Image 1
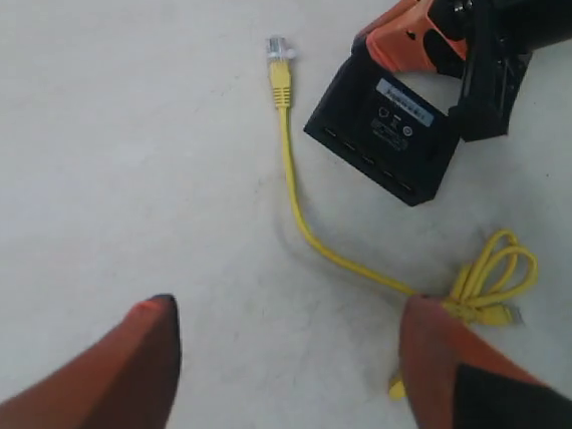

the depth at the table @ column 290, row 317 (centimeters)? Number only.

26.9

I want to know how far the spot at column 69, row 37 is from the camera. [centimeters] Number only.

26.4

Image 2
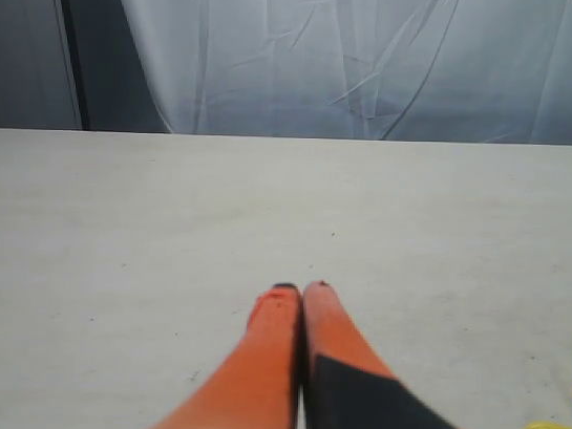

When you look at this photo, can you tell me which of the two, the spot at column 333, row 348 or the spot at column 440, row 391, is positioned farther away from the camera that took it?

spot at column 440, row 391

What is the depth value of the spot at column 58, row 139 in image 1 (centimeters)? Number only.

24.9

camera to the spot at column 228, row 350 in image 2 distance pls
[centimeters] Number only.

37.8

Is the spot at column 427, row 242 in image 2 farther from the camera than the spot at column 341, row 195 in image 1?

Yes

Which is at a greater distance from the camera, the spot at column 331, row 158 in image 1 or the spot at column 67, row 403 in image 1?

spot at column 331, row 158 in image 1

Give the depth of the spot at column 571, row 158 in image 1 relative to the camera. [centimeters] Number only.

37.8

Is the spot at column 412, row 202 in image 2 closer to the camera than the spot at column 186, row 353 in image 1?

No

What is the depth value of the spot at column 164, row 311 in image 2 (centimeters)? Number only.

41.1

